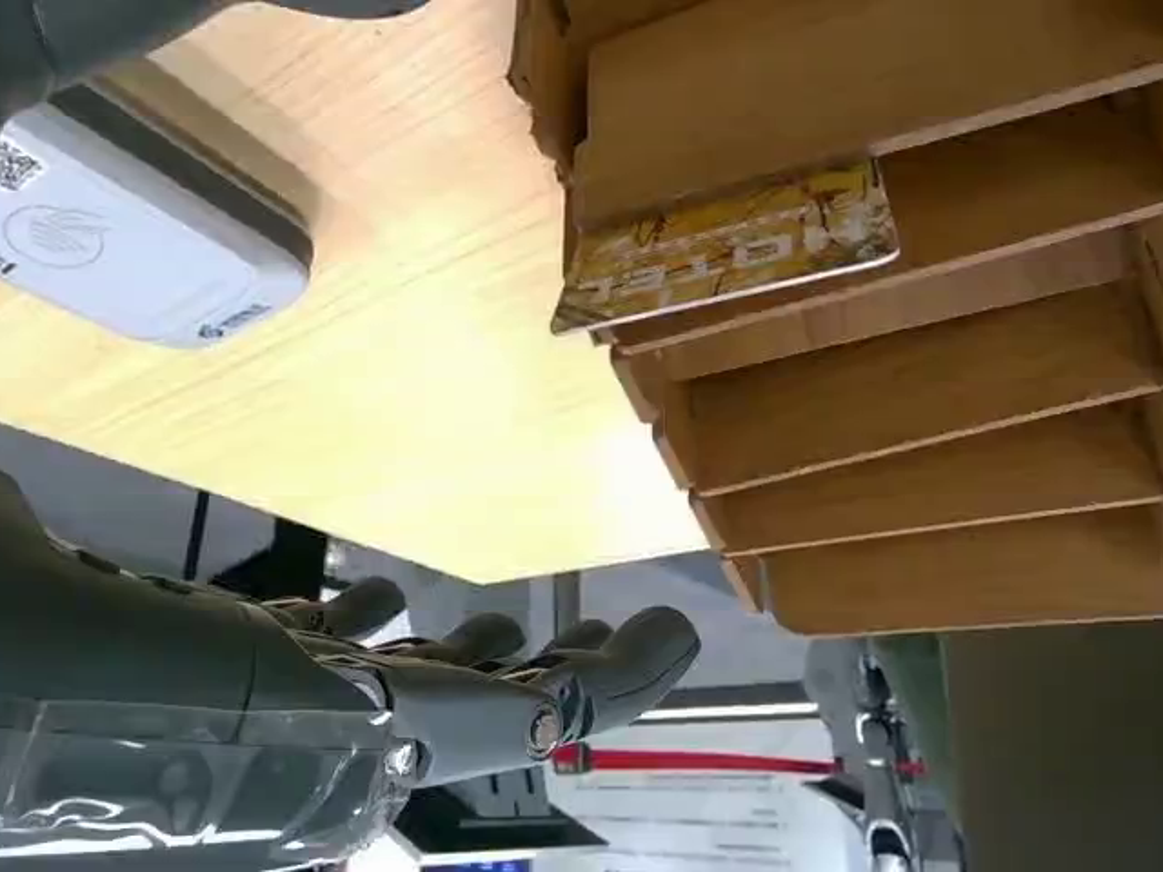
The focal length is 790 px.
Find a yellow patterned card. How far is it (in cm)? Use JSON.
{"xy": [725, 246], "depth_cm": 13.0}
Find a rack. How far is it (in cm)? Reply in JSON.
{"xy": [964, 382], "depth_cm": 17.5}
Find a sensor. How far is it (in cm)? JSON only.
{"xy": [117, 238], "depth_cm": 24.7}
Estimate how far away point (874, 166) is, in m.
0.132
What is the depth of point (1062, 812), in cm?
23.3
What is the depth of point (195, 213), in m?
0.242
